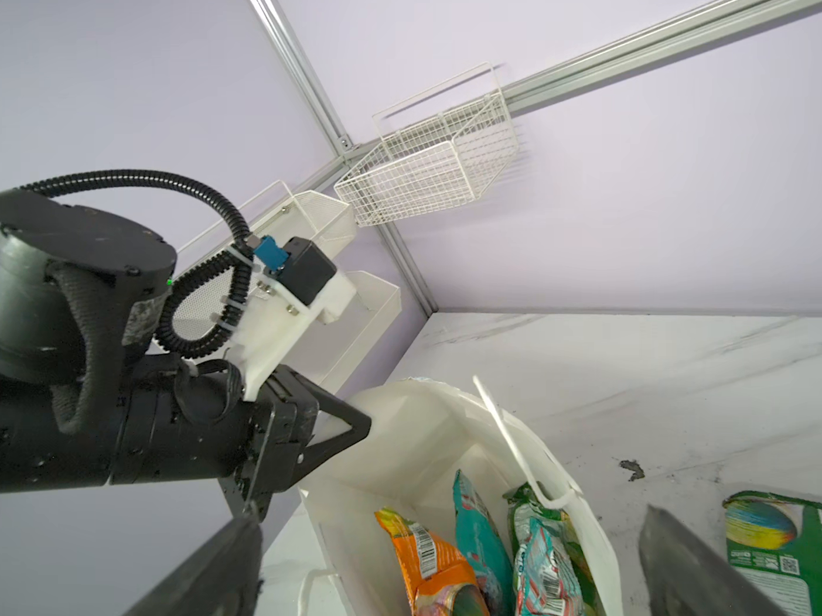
From the wrist camera's view, if the gripper slides right, is it moving away from or toward the green packet at (x=817, y=554)?

toward

If you stood behind the camera looking the way it points, which hand would be on the side of the green packet at (x=817, y=554): right or left?

right

